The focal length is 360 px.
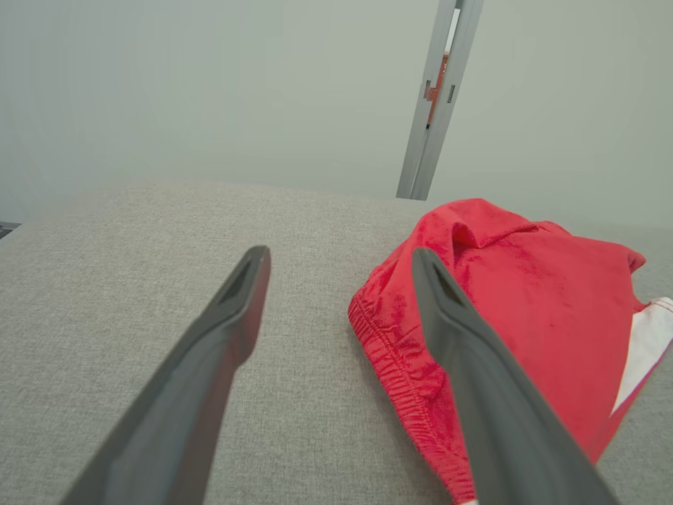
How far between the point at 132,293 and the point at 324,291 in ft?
0.50

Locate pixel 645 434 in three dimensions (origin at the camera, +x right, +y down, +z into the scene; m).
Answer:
(0.204, 0.120, 0.228)

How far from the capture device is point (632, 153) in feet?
2.60

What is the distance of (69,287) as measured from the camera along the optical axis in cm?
27.3

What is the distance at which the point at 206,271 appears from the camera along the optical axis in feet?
1.00

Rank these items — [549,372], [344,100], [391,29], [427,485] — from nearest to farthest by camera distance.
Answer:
[427,485], [549,372], [391,29], [344,100]

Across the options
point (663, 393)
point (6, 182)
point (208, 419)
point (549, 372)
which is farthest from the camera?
point (6, 182)

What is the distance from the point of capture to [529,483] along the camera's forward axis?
0.184 ft

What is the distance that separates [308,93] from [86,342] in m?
0.62

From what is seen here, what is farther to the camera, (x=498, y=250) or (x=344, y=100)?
(x=344, y=100)

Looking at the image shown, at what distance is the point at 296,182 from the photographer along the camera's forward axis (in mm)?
803

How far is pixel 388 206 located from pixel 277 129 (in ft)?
1.28

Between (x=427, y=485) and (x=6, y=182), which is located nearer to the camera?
(x=427, y=485)

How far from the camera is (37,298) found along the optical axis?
0.856ft

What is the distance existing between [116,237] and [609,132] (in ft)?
3.15

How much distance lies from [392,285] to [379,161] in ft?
1.95

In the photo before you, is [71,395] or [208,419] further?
[71,395]

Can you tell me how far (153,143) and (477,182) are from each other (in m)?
0.73

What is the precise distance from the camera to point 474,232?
0.33 metres

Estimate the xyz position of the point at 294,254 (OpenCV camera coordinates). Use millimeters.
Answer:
(-40, 1, 339)

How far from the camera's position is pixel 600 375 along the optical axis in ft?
0.76

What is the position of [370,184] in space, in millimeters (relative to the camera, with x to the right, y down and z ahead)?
(80, -160, 814)

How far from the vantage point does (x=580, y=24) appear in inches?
25.56
